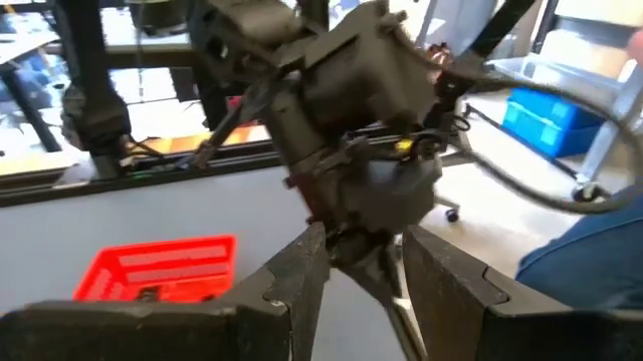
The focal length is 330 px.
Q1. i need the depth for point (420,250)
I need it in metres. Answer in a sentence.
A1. I'd estimate 0.09 m.

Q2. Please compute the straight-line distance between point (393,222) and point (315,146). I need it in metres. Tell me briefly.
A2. Estimated: 0.08 m.

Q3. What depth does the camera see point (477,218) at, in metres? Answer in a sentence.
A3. I'd say 1.68 m.

